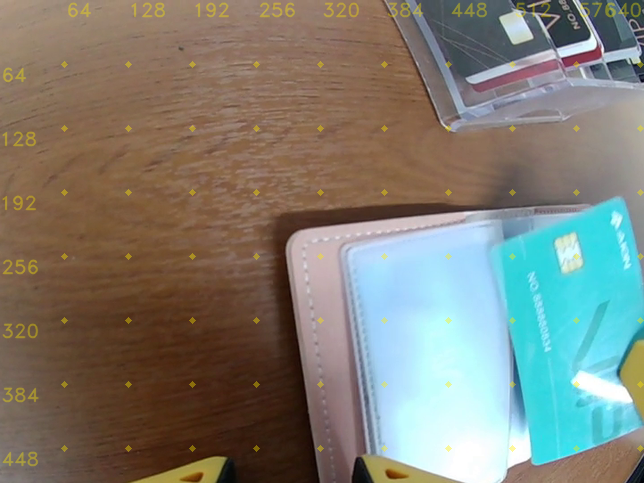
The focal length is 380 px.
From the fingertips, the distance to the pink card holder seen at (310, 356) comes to 3.0 cm.
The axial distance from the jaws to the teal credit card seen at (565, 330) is 1.4 cm.
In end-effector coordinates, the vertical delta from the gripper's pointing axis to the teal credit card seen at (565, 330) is 3.0 cm up.
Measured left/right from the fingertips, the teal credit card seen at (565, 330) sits 7.7 cm to the right.
